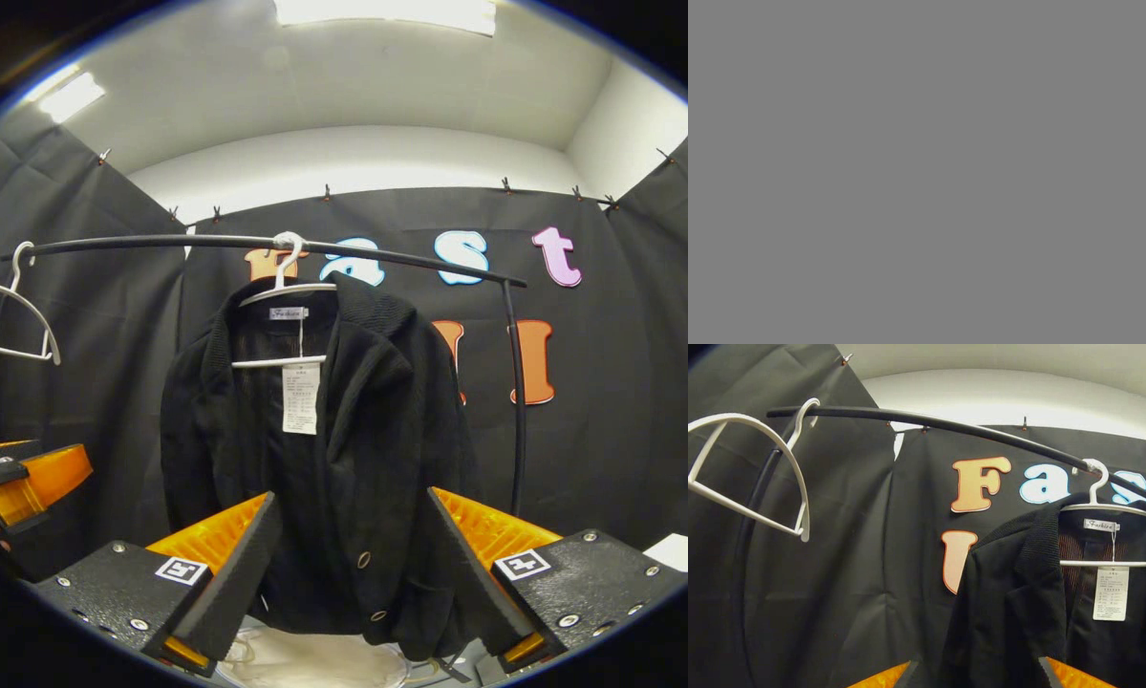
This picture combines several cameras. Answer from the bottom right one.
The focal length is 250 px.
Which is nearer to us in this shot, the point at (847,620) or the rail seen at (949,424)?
rail seen at (949,424)
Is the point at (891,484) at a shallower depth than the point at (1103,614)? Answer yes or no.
no
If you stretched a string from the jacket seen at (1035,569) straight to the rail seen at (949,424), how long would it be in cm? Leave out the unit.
24.9
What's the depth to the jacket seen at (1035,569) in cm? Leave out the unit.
27.9
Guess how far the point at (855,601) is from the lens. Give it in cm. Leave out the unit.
95.7
